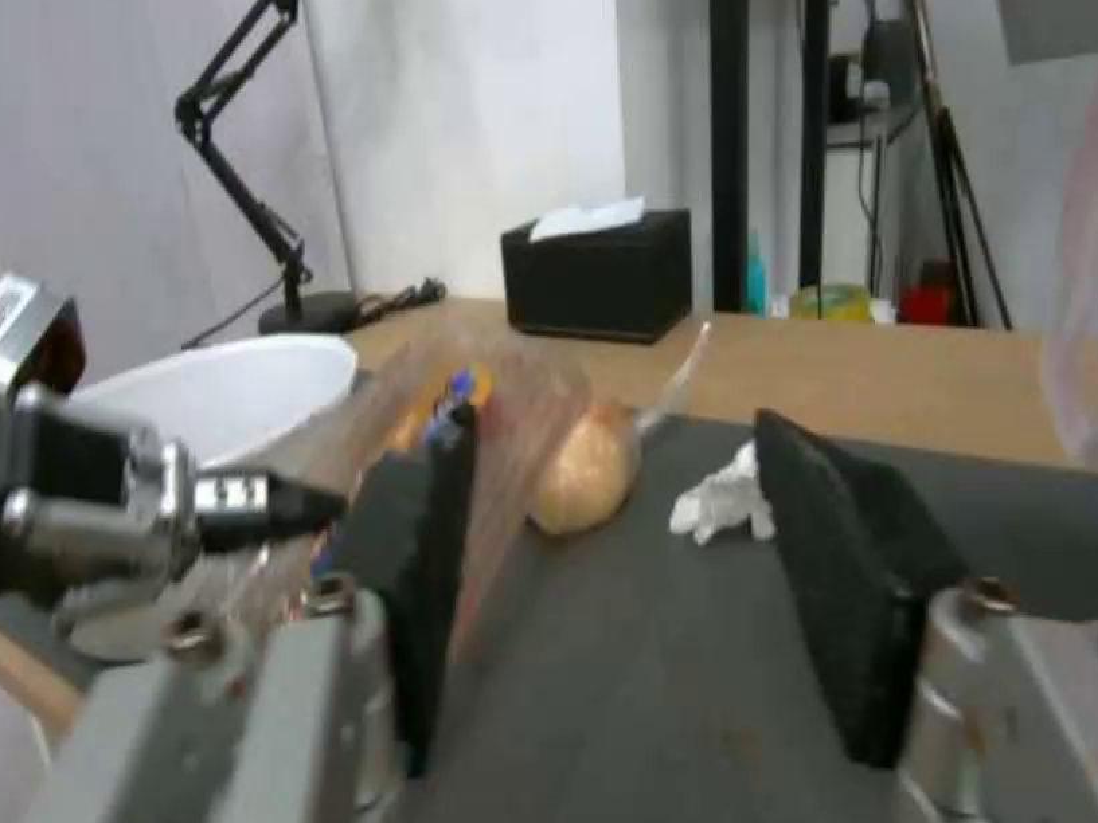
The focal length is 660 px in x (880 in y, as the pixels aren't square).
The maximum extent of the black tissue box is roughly 23.3 cm.
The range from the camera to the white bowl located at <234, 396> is 54.1 cm.
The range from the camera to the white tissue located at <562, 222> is 81.7 cm.
